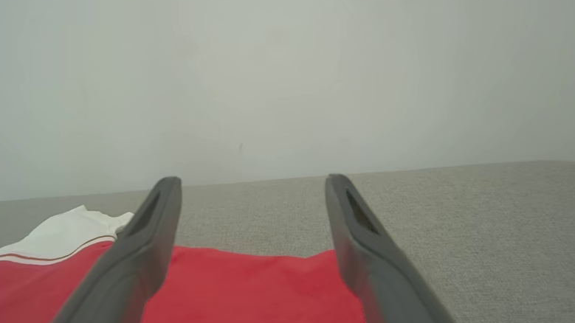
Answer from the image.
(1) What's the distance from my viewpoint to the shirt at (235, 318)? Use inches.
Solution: 9.9 inches
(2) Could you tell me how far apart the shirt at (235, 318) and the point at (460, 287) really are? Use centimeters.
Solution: 16.7 centimeters
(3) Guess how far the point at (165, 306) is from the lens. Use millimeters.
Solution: 266 millimeters
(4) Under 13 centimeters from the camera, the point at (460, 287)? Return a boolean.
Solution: false
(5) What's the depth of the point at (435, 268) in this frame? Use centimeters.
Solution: 28.9 centimeters
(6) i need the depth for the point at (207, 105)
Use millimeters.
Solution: 624 millimeters
